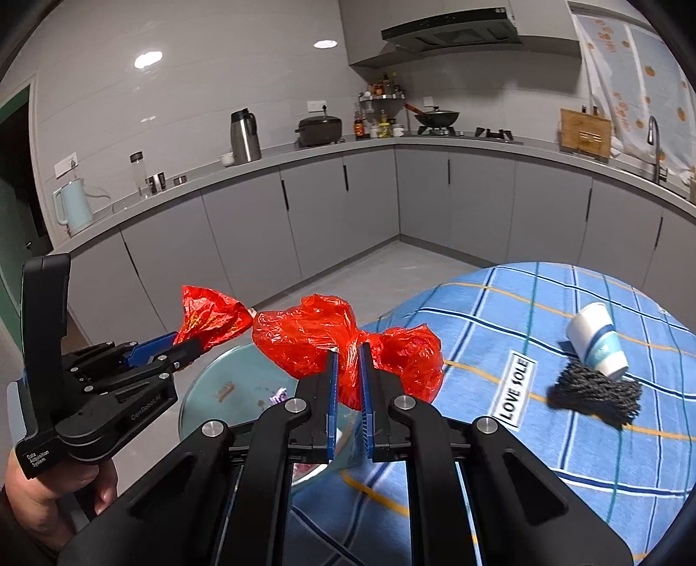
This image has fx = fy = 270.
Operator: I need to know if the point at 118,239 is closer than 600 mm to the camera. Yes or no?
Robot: no
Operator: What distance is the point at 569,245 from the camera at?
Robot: 988 mm
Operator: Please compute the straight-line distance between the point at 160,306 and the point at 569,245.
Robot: 1985 mm
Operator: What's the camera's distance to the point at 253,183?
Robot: 1115 mm
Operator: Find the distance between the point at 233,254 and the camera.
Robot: 1180 mm
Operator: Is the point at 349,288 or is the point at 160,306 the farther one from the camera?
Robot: the point at 349,288
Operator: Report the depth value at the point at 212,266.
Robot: 1130 mm
